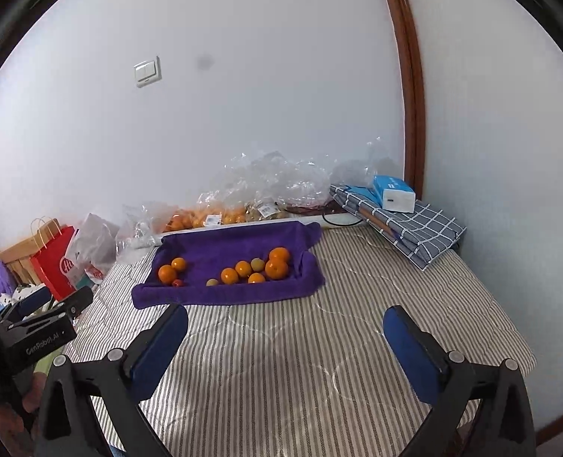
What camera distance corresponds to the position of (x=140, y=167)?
64.1 centimetres

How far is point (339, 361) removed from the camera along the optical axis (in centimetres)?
27.0

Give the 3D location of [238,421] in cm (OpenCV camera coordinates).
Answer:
(-5.4, 23.4, 20.5)

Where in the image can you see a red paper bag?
(54, 266)

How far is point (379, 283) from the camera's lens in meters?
0.387

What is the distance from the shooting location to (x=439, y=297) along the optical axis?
1.083ft

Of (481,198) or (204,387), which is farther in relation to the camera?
(481,198)

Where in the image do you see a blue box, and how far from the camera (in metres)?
[394,193], 0.514 metres

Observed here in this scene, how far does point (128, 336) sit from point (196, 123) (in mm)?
581

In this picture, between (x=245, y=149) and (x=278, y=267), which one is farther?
(x=245, y=149)

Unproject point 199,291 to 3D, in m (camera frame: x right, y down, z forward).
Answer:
(-0.147, 0.112, 0.384)

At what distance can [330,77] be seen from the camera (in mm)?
563

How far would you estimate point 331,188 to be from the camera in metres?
0.590

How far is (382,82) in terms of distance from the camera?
56.6 cm

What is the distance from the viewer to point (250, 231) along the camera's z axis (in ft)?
1.829

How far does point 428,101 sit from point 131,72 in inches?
36.39

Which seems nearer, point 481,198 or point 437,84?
point 481,198

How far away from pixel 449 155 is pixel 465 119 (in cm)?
12.6

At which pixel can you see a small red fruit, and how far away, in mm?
(177, 283), 420 mm

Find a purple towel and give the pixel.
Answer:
(225, 243)

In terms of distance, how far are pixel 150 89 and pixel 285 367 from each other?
785mm
